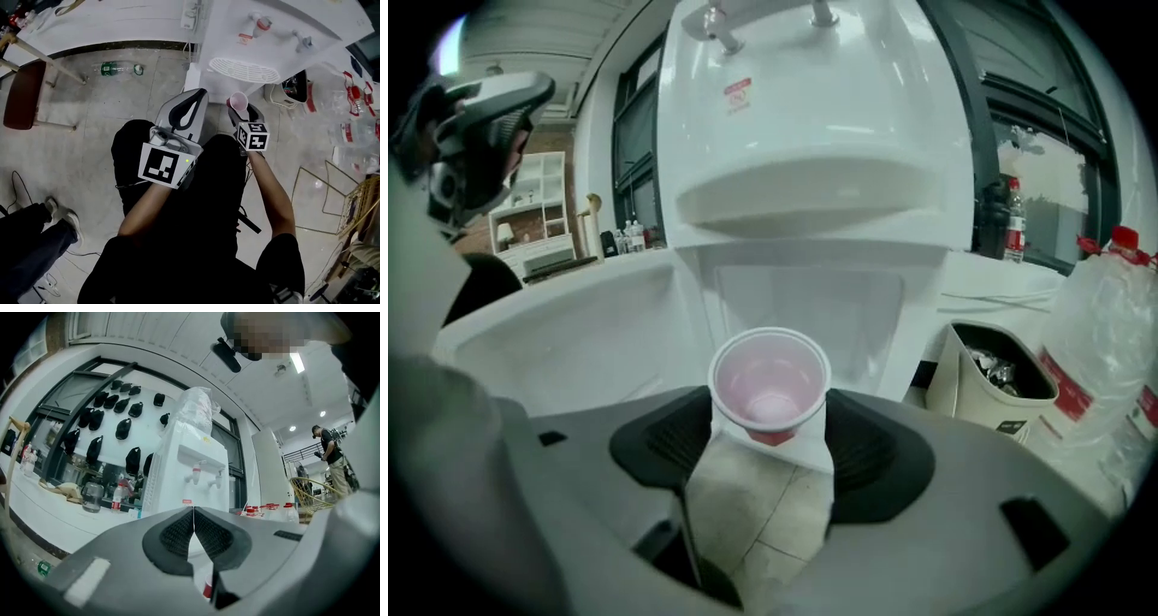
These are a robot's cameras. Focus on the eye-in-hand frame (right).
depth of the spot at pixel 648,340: 7.4 in
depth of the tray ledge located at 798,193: 4.5 in
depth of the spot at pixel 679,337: 8.9 in
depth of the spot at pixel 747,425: 2.8 in
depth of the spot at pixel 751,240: 6.0 in
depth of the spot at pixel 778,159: 4.1 in
